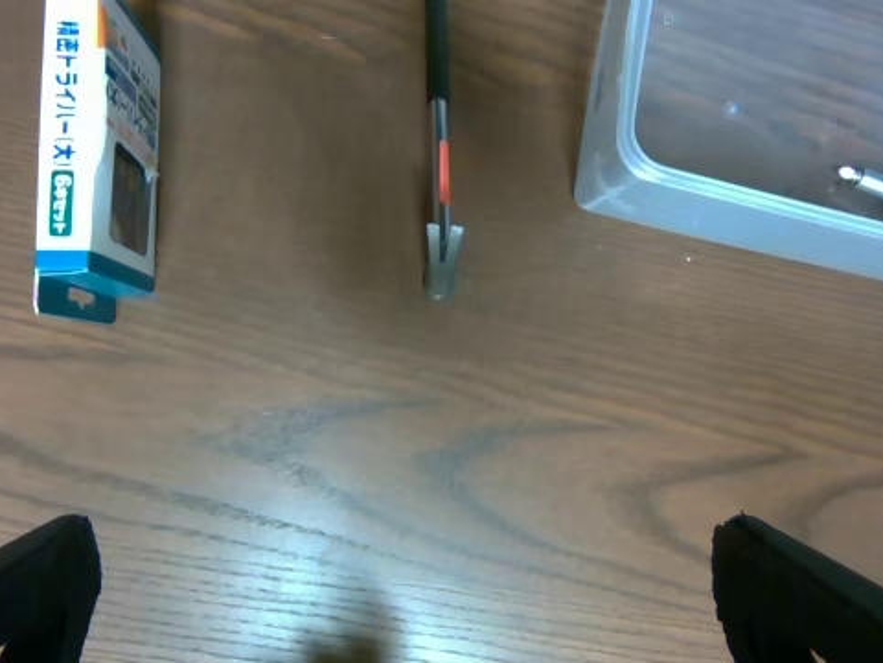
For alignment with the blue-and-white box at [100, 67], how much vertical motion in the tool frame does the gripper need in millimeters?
up 63 mm

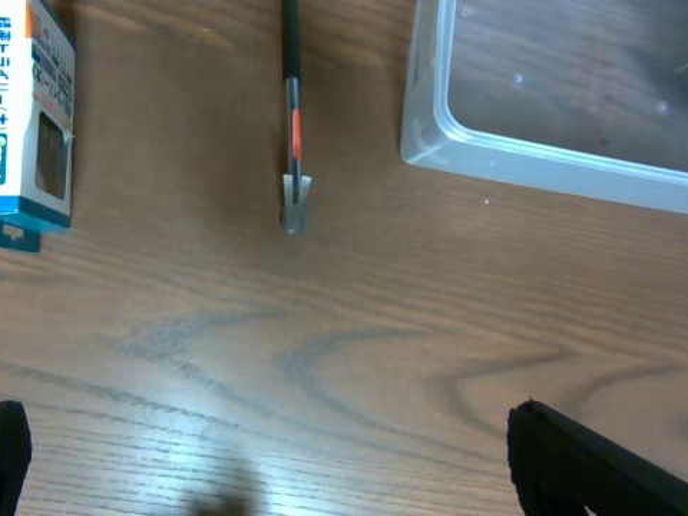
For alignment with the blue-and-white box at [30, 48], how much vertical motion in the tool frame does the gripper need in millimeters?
up 65 mm

